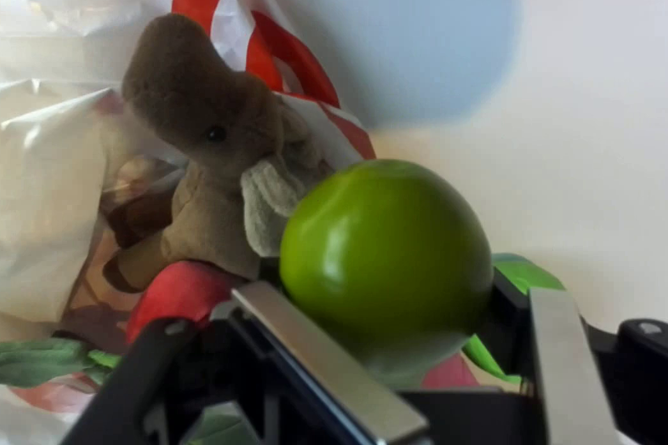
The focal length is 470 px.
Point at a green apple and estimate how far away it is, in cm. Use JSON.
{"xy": [387, 271], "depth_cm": 12.3}
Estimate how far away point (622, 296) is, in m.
0.346
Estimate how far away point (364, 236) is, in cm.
12.5
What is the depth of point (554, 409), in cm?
8.0
